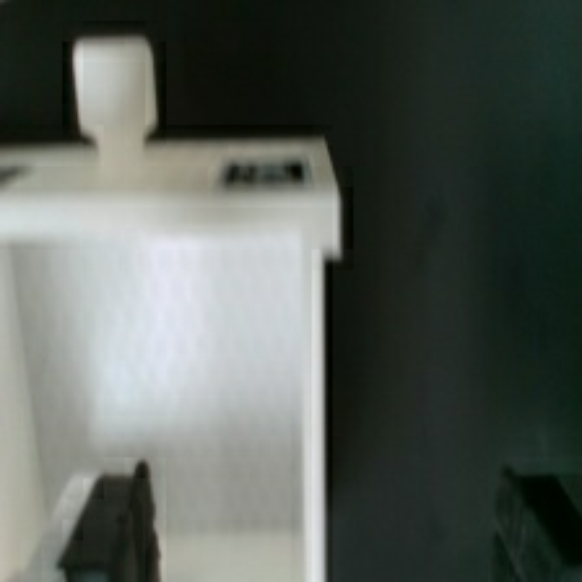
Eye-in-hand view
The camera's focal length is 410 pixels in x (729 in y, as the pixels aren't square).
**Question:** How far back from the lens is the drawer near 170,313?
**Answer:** 138 mm

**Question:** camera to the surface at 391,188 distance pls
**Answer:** 129 mm

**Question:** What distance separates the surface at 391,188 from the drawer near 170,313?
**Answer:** 76 mm

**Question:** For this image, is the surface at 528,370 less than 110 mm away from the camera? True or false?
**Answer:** false

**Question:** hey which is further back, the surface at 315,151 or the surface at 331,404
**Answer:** the surface at 331,404

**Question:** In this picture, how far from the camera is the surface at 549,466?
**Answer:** 146 mm

